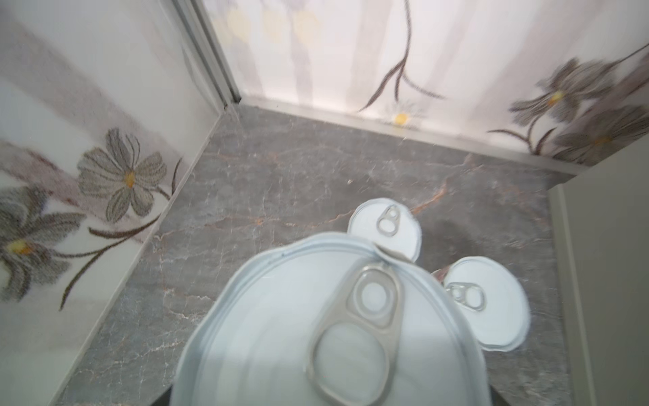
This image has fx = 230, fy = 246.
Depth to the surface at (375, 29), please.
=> Approximately 28.9 cm
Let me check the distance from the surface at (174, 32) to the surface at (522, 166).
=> Approximately 52.8 cm
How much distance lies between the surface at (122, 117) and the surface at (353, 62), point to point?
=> Approximately 30.3 cm
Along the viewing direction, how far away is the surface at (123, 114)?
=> Approximately 27.0 cm
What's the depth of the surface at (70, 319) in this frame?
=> Approximately 25.9 cm
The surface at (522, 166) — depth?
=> Approximately 34.1 cm
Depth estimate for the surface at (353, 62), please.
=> Approximately 33.0 cm
